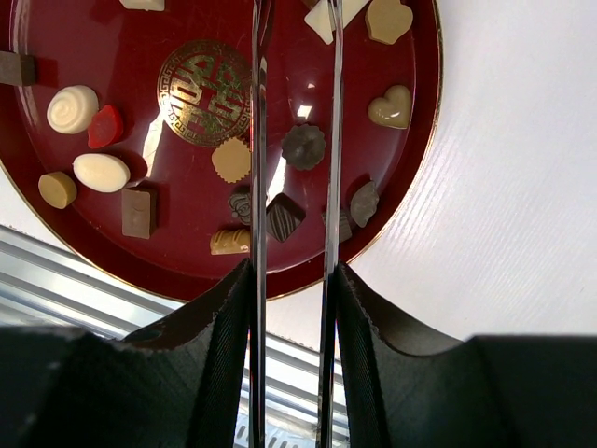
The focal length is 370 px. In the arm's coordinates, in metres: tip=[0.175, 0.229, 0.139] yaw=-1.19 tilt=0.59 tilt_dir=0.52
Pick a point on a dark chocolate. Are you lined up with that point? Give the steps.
Dark chocolate: at (17, 67)
Spot straight below the gripper: (311, 200)
Gap right in the picture ≈ -0.193 m
Gap up in the picture ≈ 0.089 m
Picture right, in the arm's axes = (cos(yaw), sin(yaw)) = (cos(-1.19), sin(-1.19)) = (0.372, -0.928)
Picture up, in the arm's axes = (-sin(yaw), cos(yaw)) = (0.928, 0.372)
Move = gap right × picture right + gap up × picture up = -0.193 × (0.372, -0.928) + 0.089 × (0.928, 0.372) = (0.011, 0.212) m
Goal = tip + move = (0.175, 0.229) + (0.011, 0.212) = (0.186, 0.441) m
Length of the move = √(0.011² + 0.212²) = 0.212 m
Lined up (within 0.02 m)? 0.212 ≥ 0.02, so no
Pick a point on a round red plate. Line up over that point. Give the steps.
Round red plate: at (96, 44)
Spot straight below the gripper: (311, 200)
Gap right in the picture ≈ -0.146 m
Gap up in the picture ≈ 0.106 m
Picture right, in the arm's axes = (cos(yaw), sin(yaw)) = (cos(-1.19), sin(-1.19)) = (0.372, -0.928)
Picture up, in the arm's axes = (-sin(yaw), cos(yaw)) = (0.928, 0.372)
Move = gap right × picture right + gap up × picture up = -0.146 × (0.372, -0.928) + 0.106 × (0.928, 0.372) = (0.044, 0.175) m
Goal = tip + move = (0.175, 0.229) + (0.044, 0.175) = (0.219, 0.404) m
Length of the move = √(0.044² + 0.175²) = 0.180 m
Lined up before the move (within 0.02 m)? 0.180 ≥ 0.02, so no
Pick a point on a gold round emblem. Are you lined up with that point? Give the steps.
Gold round emblem: at (203, 81)
Spot straight below the gripper: (311, 200)
Gap right in the picture ≈ -0.074 m
Gap up in the picture ≈ 0.081 m
Picture right, in the arm's axes = (cos(yaw), sin(yaw)) = (cos(-1.19), sin(-1.19)) = (0.372, -0.928)
Picture up, in the arm's axes = (-sin(yaw), cos(yaw)) = (0.928, 0.372)
Move = gap right × picture right + gap up × picture up = -0.074 × (0.372, -0.928) + 0.081 × (0.928, 0.372) = (0.048, 0.099) m
Goal = tip + move = (0.175, 0.229) + (0.048, 0.099) = (0.223, 0.328) m
Length of the move = √(0.048² + 0.099²) = 0.110 m
Lined up (within 0.02 m)? 0.110 ≥ 0.02, so no
